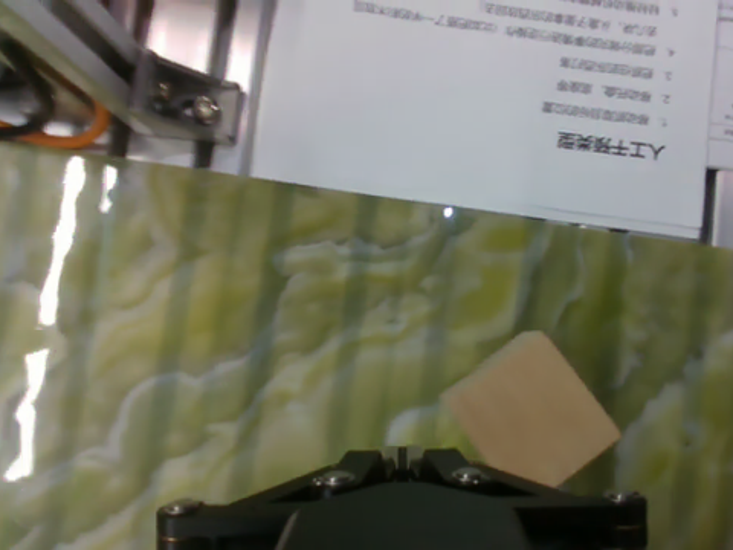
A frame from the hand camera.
**Camera distance of pixel (72, 396)? I need it in cm.**
32.3

**Need the closer of pixel (629, 512) and pixel (151, 452) to the camera.**
pixel (629, 512)

**At what distance from the camera does pixel (78, 187) appear? I need it in cm.**
33.3

